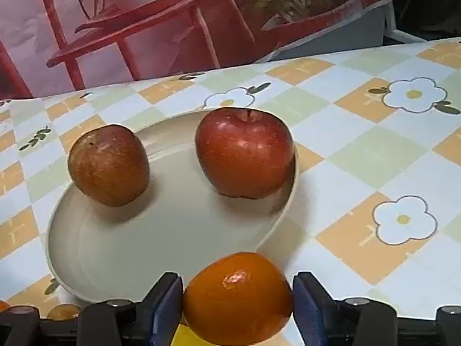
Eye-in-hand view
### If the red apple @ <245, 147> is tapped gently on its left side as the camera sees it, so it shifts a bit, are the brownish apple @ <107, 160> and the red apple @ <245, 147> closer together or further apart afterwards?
further apart

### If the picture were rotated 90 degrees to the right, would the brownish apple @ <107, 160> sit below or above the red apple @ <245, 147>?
above

